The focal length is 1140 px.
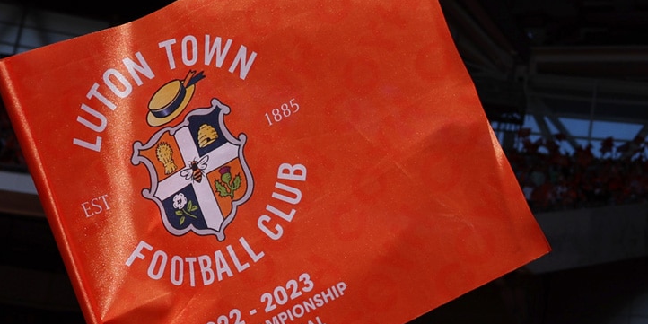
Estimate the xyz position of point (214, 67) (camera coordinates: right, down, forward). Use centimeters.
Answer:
(-36, -31, 380)

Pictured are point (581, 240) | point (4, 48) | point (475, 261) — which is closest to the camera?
point (475, 261)

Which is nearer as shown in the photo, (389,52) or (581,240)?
(389,52)

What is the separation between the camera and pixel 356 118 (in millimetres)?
3759

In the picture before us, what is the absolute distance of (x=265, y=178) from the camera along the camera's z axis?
3717mm

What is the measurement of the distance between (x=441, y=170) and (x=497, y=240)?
0.29 meters

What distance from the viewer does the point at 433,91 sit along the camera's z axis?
3720mm

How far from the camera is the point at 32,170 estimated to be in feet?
12.1

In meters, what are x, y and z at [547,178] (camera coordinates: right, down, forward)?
(5.21, 0.38, 26.64)

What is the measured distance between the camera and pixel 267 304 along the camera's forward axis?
358 cm

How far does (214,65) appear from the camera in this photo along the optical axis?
12.5ft

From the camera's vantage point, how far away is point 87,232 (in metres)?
3.65

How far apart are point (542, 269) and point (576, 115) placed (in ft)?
23.5

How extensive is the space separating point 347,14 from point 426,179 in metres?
0.62

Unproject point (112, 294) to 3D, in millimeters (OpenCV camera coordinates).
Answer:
(-673, 423, 3600)

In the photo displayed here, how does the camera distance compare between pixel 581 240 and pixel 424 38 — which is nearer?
pixel 424 38

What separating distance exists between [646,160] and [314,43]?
25877 mm

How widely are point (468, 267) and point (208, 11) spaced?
120 cm

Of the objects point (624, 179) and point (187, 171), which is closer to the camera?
point (187, 171)

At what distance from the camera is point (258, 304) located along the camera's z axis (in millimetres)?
3581

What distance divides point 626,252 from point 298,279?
2345 cm

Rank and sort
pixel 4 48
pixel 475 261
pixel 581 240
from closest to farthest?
pixel 475 261 → pixel 581 240 → pixel 4 48

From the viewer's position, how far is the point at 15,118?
3705 mm
